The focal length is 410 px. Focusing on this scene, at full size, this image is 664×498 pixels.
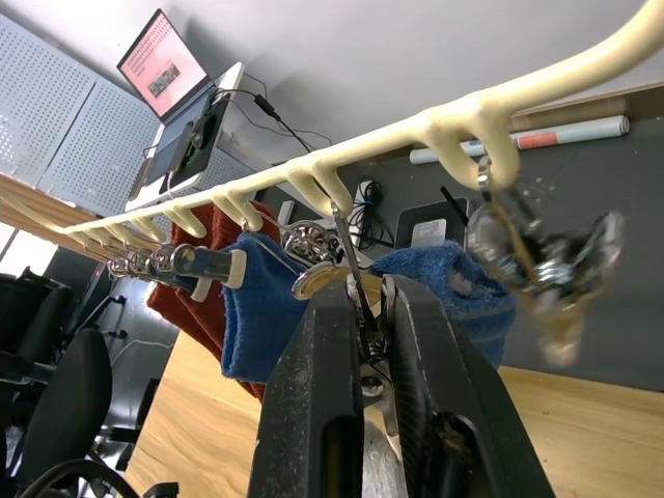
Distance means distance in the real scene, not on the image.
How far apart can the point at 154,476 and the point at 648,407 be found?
0.606 meters

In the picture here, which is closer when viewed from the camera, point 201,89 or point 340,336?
point 340,336

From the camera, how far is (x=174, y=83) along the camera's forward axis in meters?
1.426

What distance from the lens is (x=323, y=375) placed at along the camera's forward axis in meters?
0.064

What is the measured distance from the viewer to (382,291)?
98mm

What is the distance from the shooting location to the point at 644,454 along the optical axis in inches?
9.94

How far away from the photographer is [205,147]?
1145mm

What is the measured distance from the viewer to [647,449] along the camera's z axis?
0.829ft

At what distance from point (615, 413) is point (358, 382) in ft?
0.953

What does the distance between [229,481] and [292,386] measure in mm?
501

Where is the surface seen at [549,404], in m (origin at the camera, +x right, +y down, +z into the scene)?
(0.158, 0.114, 0.296)

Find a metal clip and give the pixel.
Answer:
(347, 241)

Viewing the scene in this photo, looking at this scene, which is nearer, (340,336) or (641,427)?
(340,336)

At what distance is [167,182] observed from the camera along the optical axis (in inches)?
49.44

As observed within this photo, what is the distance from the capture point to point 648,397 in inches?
10.29

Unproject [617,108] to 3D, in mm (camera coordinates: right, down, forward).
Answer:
(809, -398, 1143)

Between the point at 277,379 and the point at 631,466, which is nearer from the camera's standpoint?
the point at 277,379

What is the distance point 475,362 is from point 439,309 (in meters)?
0.013
